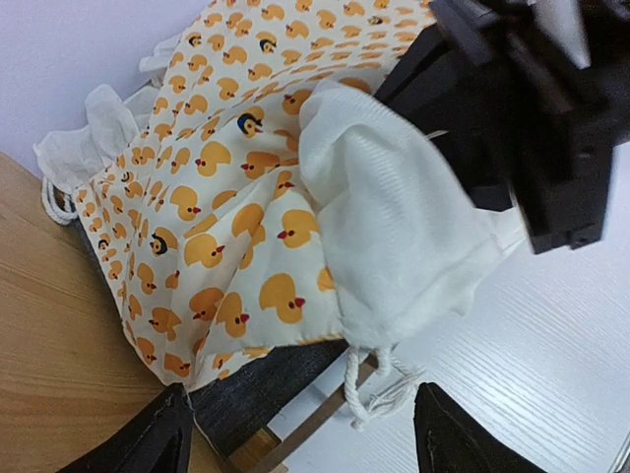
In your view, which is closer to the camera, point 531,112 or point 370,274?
point 531,112

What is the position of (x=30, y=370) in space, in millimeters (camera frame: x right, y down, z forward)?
(-127, 64, 108)

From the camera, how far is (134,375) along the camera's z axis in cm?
18.9

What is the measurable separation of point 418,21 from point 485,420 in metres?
0.314

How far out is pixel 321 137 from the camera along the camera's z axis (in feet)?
0.338

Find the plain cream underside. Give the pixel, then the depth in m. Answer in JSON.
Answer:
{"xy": [394, 217], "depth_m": 0.094}

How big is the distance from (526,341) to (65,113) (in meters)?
0.586

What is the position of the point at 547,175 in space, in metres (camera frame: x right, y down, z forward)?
(0.062, -0.014, 0.069)

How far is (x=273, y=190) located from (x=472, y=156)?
7.1 cm

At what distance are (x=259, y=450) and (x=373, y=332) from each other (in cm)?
14.6

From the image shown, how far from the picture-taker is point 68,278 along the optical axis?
8.42 inches

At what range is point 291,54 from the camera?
197mm

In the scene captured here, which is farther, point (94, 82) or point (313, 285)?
point (94, 82)

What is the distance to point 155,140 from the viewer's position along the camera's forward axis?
0.257 metres

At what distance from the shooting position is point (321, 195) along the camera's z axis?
10.9 cm

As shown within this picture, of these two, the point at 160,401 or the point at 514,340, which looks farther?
the point at 514,340

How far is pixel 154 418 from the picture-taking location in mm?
69

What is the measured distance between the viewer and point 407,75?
4.05 inches
